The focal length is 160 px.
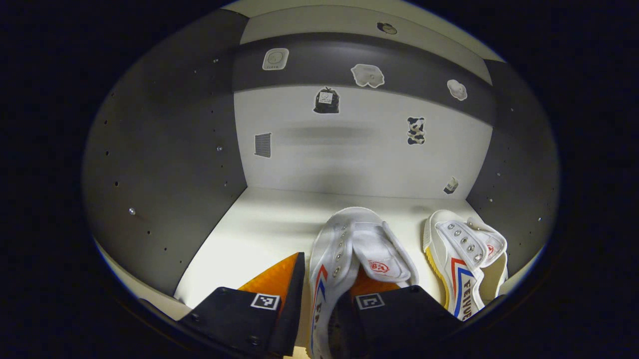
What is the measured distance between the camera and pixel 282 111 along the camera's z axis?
0.227 meters

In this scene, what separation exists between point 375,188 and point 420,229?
5.00 inches

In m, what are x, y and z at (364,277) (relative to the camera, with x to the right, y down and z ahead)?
(0.031, 0.074, 0.089)

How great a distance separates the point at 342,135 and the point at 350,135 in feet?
0.040

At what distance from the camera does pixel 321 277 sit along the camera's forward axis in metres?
0.109

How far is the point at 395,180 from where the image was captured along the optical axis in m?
0.287

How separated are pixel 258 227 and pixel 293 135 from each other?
18.0cm

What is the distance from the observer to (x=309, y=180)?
30.7 cm

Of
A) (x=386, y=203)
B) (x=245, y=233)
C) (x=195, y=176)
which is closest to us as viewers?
(x=195, y=176)

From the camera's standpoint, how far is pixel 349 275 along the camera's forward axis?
0.296 ft

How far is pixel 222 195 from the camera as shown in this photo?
0.236m

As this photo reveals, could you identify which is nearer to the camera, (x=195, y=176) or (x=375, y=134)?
(x=195, y=176)

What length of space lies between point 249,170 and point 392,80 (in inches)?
12.57

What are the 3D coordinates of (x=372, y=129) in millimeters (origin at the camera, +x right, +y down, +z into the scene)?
(85, -96, 233)

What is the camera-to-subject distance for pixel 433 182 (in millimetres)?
277

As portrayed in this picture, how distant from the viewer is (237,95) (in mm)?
210

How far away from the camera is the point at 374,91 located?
19.3cm

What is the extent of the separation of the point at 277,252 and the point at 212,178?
0.157 m

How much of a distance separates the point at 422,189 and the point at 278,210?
29.6 cm

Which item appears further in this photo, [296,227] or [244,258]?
[296,227]

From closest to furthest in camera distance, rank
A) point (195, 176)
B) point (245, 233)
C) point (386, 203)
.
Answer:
1. point (195, 176)
2. point (245, 233)
3. point (386, 203)

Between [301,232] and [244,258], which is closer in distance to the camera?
[244,258]

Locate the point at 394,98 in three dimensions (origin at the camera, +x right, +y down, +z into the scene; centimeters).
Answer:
(11.6, -14.8, 19.3)
